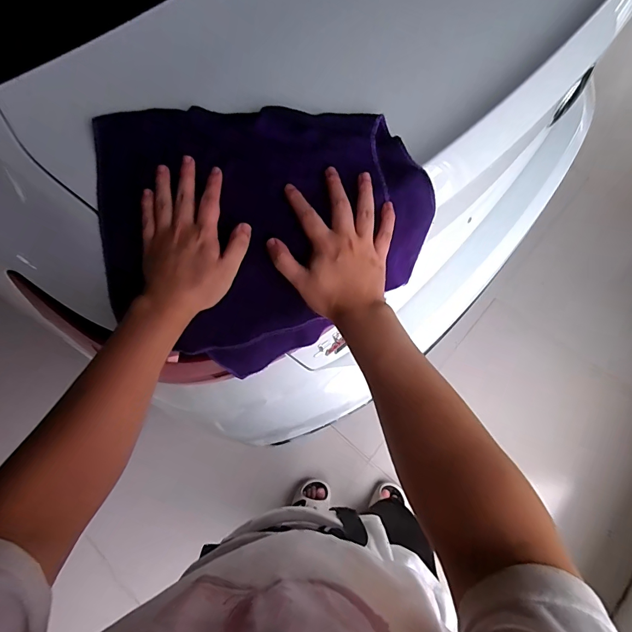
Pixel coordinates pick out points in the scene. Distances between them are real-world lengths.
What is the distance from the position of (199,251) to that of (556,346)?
1.622 metres

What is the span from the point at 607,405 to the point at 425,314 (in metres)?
1.043

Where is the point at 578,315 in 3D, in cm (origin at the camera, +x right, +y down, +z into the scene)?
(108.3, -0.1, 158.1)

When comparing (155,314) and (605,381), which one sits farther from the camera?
(605,381)

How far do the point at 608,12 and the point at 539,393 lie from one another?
1382mm

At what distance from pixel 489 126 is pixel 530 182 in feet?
1.868

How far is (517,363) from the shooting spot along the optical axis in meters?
1.632

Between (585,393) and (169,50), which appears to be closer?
(169,50)

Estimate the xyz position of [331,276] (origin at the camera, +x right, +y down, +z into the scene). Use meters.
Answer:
(0.015, -0.039, 0.381)

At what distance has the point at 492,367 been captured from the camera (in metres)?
1.648

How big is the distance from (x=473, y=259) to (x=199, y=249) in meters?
0.656

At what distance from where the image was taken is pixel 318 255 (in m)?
0.389

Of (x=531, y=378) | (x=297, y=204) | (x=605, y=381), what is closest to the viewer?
(x=297, y=204)

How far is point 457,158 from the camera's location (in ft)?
1.464

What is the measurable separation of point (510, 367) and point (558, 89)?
4.414ft

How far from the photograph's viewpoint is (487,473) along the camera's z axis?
0.261m

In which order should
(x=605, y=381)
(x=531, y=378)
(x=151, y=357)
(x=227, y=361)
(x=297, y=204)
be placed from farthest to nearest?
(x=531, y=378) > (x=605, y=381) > (x=227, y=361) > (x=297, y=204) > (x=151, y=357)

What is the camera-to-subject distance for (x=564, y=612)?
200 millimetres

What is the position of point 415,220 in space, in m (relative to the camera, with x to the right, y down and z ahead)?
(0.118, -0.113, 0.454)

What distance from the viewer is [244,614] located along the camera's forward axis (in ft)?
0.944

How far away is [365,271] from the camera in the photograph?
0.393 meters

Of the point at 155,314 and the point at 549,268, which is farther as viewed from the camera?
the point at 549,268

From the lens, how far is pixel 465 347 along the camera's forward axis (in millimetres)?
1659
